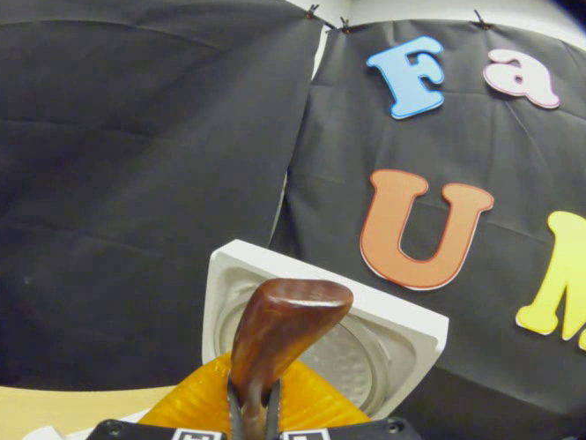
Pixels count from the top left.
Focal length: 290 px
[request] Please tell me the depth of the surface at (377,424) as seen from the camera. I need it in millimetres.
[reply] ~63 mm
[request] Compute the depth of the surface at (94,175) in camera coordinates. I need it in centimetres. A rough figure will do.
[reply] ~77 cm
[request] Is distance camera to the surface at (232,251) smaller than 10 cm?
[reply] no
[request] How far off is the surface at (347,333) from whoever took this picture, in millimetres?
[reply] ~207 mm
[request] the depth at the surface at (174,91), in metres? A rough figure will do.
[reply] ~0.87 m
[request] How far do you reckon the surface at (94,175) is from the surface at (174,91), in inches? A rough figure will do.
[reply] ~18 in
